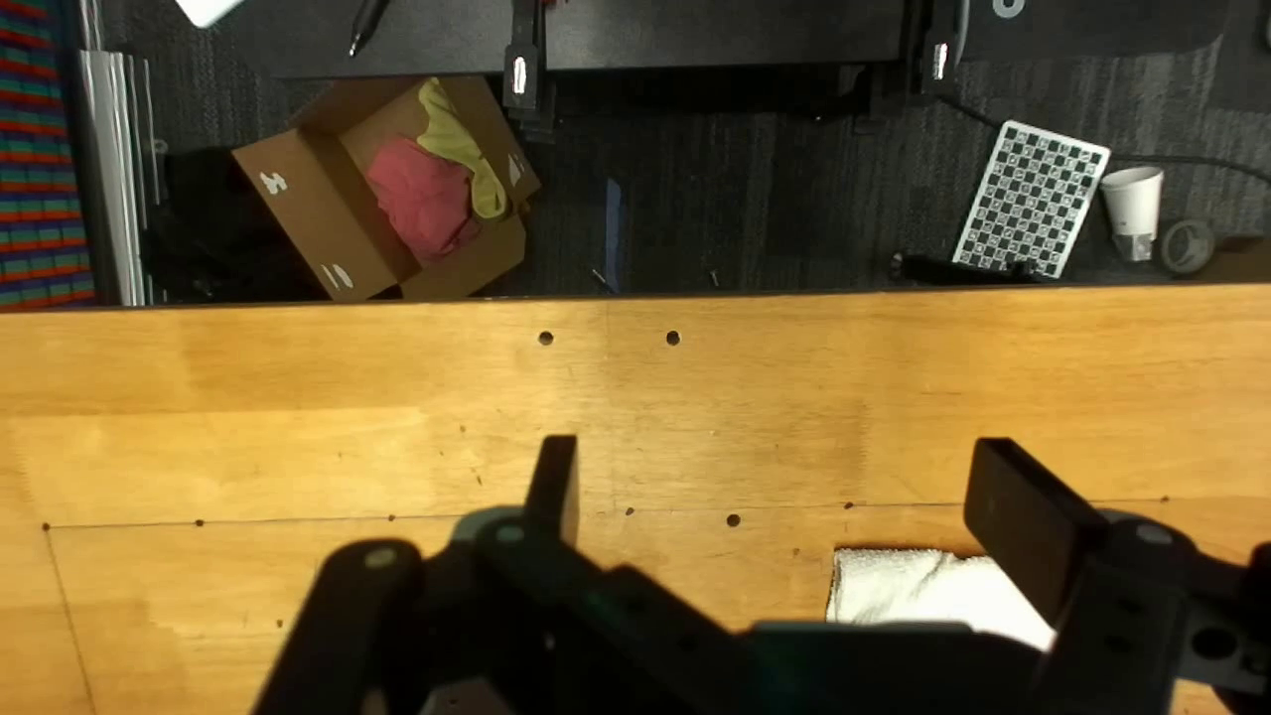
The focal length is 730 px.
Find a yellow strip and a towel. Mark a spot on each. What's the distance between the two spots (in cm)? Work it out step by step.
Yellow strip: at (457, 140), depth ≈ 112.3 cm
Towel: at (894, 581), depth ≈ 48.8 cm
Offset across the image ≈ 66.5 cm
Depth offset = 112.3 - 48.8 = 63.5 cm
Straight-line distance = sqrt(offset across the image^2 + depth offset^2) = sqrt(66.5^2 + 63.5^2) = 91.9 cm
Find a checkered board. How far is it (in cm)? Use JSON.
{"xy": [1033, 203], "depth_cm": 126.9}
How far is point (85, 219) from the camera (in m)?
1.124
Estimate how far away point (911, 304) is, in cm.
45.6
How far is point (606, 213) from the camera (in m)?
1.275
